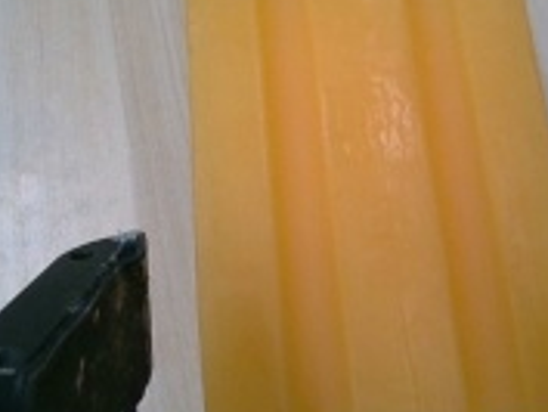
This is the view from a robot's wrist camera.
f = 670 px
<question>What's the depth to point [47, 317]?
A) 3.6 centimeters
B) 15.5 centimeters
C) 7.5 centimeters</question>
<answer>C</answer>
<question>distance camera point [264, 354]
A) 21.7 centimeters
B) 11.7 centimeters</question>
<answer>B</answer>
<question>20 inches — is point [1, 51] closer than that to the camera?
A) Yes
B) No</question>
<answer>A</answer>
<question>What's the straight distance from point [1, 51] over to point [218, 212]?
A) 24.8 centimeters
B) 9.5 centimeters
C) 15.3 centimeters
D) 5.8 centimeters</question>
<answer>C</answer>
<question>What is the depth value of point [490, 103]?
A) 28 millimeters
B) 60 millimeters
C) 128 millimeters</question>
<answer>C</answer>
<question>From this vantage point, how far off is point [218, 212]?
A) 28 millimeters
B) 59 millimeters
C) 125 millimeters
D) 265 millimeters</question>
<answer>C</answer>
